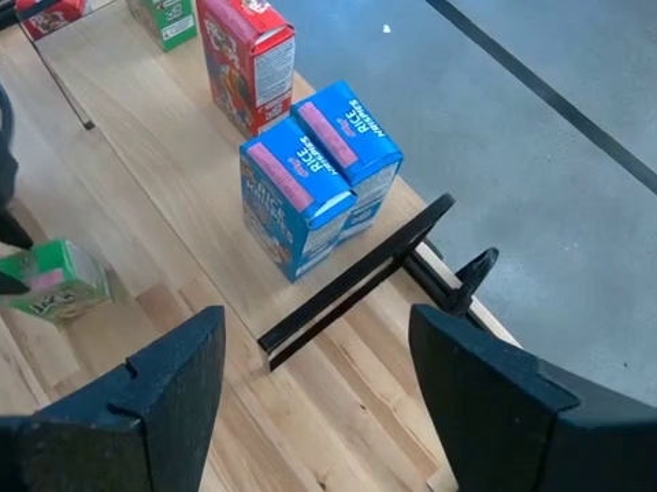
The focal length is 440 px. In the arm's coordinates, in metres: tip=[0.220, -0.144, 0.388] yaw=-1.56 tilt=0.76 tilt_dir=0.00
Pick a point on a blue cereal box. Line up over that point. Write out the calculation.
Blue cereal box: pixel (297, 198)
Going straight down, the gripper lands at: (286, 410)
Offset right in the image ≈ 0.000 m
Offset up in the image ≈ 0.104 m
Image right, in the arm's axes = (cos(yaw), sin(yaw)) = (cos(-1.56), sin(-1.56)) = (0.011, -1.000)
Image up, in the arm's axes = (-sin(yaw), cos(yaw)) = (1.000, 0.011)
Move = offset right × image right + offset up × image up = 0.000 × (0.011, -1.000) + 0.104 × (1.000, 0.011) = (0.104, 0.001) m
New position = tip + move = (0.220, -0.144) + (0.104, 0.001) = (0.324, -0.143) m
Length of the move = √(0.104² + 0.001²) = 0.104 m
Already lined up (within 0.02 m)? 0.104 ≥ 0.02, so no
